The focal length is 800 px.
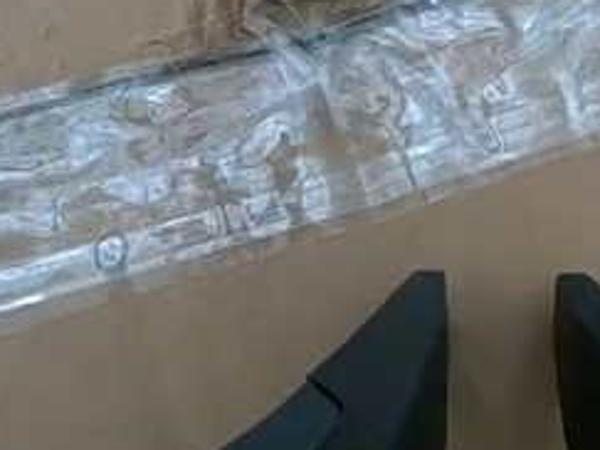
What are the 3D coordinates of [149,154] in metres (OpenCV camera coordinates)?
(-0.021, -0.010, 0.118)

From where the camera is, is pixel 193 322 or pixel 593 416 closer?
pixel 593 416

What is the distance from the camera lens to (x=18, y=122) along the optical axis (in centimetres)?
12.1

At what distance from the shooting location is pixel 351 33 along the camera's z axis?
0.117 meters

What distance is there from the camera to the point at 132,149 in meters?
0.118

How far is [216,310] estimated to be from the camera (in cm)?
11.7

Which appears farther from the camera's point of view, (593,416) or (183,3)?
(183,3)

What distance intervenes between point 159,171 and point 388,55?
0.121 ft

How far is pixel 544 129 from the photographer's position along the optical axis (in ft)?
0.378

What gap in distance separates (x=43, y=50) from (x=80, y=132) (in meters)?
0.014

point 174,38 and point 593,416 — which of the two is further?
point 174,38

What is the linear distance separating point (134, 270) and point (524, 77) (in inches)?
2.47

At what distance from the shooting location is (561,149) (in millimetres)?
115

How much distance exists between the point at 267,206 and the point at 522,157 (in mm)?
38

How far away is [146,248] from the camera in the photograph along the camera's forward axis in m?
0.117

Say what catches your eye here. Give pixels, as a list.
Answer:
- wrinkled clear tape (374, 124)

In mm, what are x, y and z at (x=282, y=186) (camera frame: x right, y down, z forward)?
(-2, -6, 116)

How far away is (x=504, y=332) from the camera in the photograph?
4.38 inches
